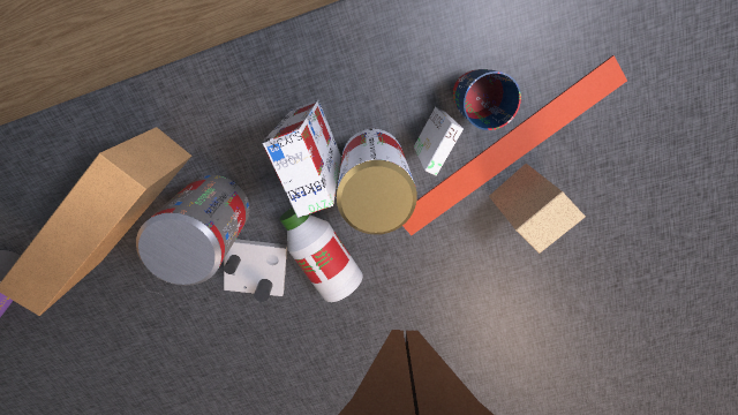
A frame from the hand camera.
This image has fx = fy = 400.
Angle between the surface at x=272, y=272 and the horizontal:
0 deg
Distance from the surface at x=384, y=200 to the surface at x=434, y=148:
0.074 m
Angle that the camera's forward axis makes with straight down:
23 deg
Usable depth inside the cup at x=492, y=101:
0.061 m
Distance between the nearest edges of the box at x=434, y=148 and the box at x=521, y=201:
0.094 m
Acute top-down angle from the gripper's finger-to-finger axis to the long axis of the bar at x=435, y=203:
40 deg
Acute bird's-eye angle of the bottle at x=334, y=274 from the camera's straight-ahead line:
27 deg
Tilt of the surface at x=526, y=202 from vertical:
0 deg
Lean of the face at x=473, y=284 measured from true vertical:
90 deg
